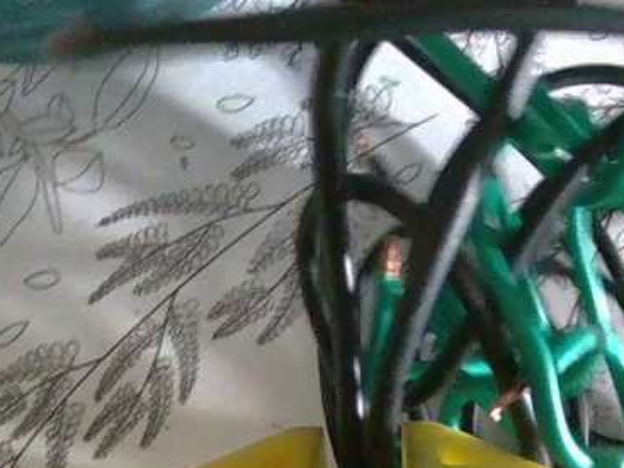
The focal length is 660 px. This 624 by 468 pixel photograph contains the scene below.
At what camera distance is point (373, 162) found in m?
0.132

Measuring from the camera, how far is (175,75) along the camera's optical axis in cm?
12.9

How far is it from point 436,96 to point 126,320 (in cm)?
7.6

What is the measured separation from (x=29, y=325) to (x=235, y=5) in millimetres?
73

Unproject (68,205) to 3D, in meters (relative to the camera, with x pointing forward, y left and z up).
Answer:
(0.120, 0.043, 0.005)

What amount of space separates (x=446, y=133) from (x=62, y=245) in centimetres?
7.7

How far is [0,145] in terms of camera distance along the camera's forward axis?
121mm

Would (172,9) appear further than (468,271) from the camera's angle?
Yes

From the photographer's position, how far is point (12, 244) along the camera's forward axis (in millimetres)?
117

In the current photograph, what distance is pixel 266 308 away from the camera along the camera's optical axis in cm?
12.1

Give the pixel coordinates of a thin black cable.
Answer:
[483, 14]

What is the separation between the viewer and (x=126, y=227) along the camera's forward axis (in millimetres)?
121

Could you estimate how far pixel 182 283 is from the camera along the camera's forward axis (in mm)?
120

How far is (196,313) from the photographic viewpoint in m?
0.119

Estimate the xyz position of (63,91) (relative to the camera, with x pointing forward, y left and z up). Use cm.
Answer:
(12.5, 4.6, 2.7)

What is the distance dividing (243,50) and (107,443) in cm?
7.7

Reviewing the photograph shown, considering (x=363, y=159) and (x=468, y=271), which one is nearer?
(x=468, y=271)

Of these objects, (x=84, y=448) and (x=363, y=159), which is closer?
(x=84, y=448)
